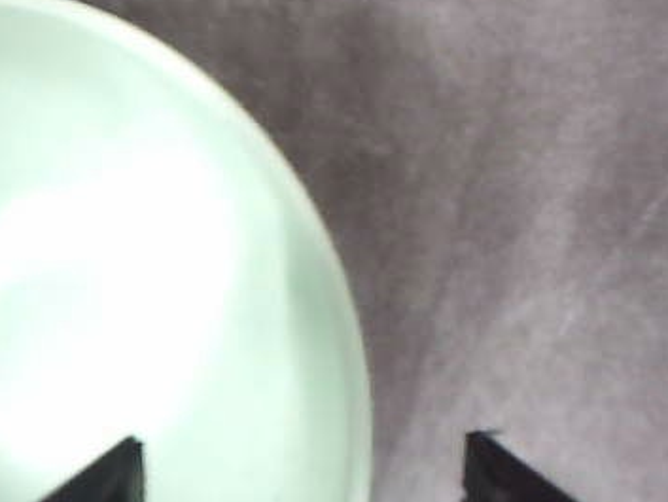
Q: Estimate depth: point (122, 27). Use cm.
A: I'd estimate 13.0 cm.
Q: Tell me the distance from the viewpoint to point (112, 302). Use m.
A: Roughly 0.182 m.
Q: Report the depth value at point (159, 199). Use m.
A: Approximately 0.178 m.
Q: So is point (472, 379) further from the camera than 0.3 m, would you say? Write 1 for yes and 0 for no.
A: 0
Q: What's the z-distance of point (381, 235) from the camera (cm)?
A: About 17.5 cm from the camera.
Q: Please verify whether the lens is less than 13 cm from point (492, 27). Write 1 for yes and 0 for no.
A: 0
